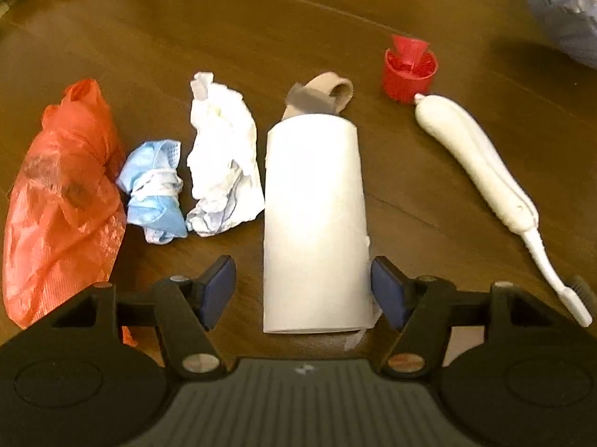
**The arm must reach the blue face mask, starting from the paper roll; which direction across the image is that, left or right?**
left

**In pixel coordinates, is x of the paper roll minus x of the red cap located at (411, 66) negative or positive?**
negative

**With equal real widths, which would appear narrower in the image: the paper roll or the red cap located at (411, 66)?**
the red cap

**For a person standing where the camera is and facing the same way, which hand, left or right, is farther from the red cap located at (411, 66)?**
left

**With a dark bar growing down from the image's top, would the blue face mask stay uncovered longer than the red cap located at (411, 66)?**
yes

